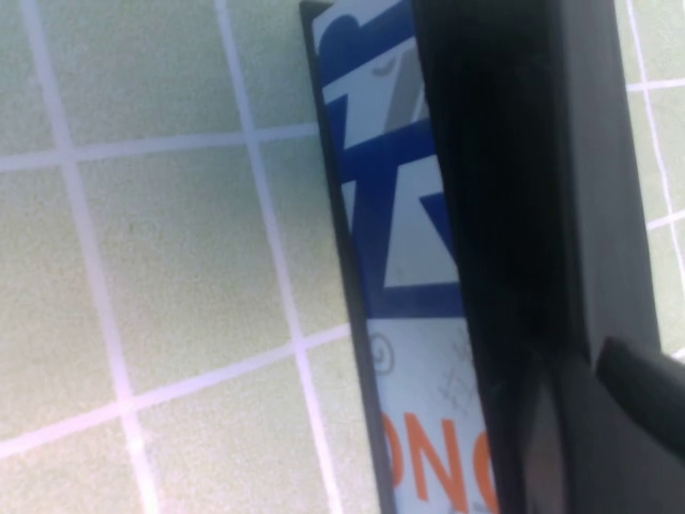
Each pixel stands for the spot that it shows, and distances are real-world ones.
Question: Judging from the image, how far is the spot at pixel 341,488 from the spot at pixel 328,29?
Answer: 10.6 centimeters.

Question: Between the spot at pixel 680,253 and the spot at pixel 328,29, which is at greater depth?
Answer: The spot at pixel 680,253.

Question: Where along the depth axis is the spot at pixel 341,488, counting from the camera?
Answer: 15.3 centimeters.

